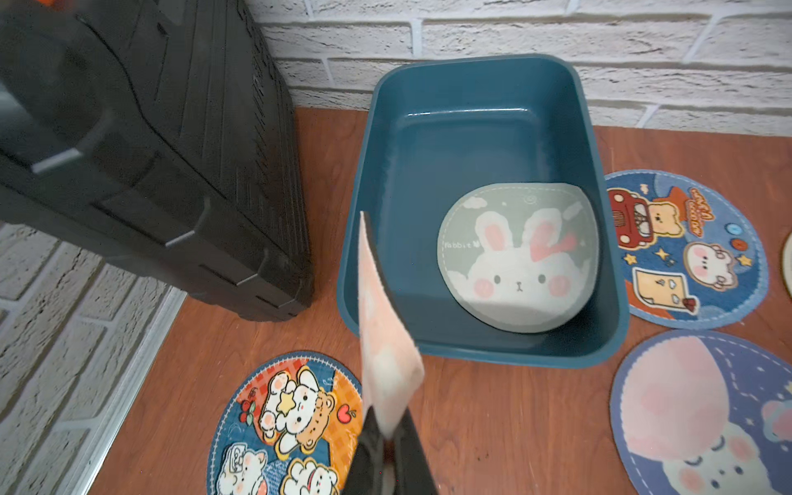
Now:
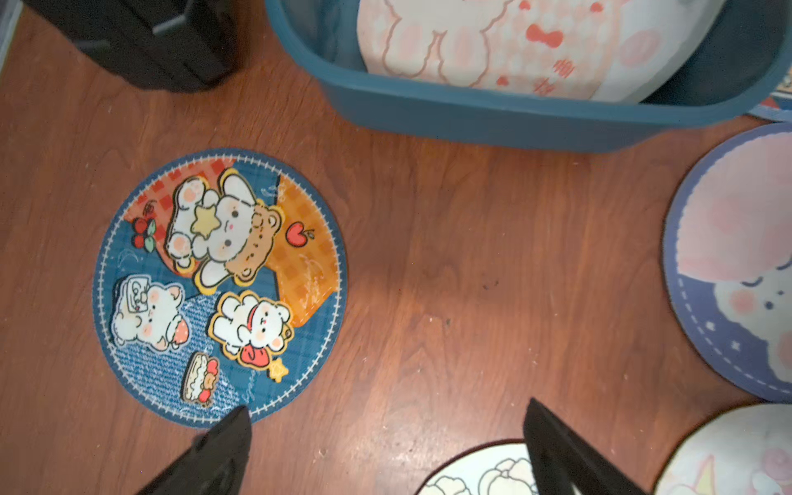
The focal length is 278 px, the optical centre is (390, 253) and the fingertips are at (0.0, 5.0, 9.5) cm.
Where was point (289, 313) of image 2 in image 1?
[336, 477]
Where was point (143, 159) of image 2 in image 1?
[253, 358]
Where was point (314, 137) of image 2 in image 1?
[357, 342]
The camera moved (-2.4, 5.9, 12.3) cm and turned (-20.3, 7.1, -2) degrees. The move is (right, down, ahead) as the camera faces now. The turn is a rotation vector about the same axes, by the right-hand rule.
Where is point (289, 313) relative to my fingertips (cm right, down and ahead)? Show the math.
In image 1: (336, 477)
Lens distortion: small, but non-square pixels can throw off triangulation
Depth by eye ≈ 19.6 cm
Right of the camera ≈ -7.1 cm
Down from the camera ≈ 4.0 cm
From the fingertips = (right, down, depth) − fingertips = (-7.1, 4.0, 19.6) − (0.0, 5.0, 9.5) = (-7.1, -1.0, 10.1) cm
Between the fingers? no
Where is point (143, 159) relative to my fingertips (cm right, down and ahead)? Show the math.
In image 1: (253, 358)
Lens distortion: small, but non-square pixels can throw off triangulation
Depth by eye ≈ 20.9 cm
Right of the camera ≈ -18.6 cm
Down from the camera ≈ -6.7 cm
From the fingertips = (right, down, depth) − fingertips = (-18.6, -6.7, 20.9) − (0.0, 5.0, 9.5) = (-18.6, -11.7, 11.4) cm
Between the fingers? no
